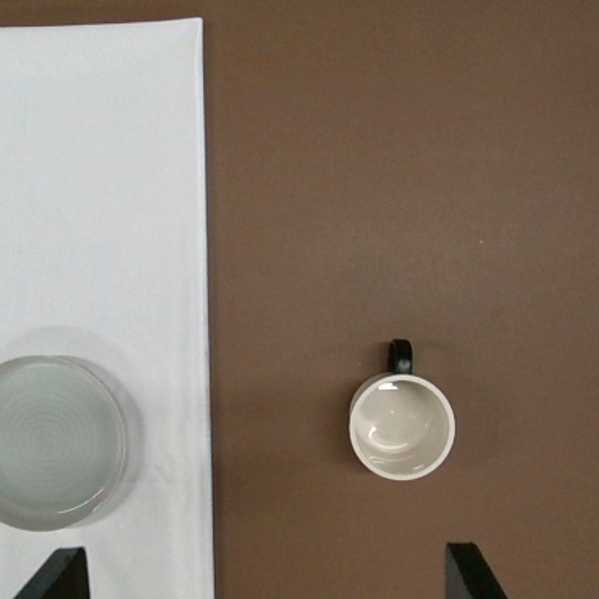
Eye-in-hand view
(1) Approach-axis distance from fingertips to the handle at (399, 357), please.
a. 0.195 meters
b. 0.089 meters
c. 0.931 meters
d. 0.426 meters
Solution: d. 0.426 meters
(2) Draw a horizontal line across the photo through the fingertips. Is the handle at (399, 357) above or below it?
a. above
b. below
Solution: a. above
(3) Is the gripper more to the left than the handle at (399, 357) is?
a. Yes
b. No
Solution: a. Yes
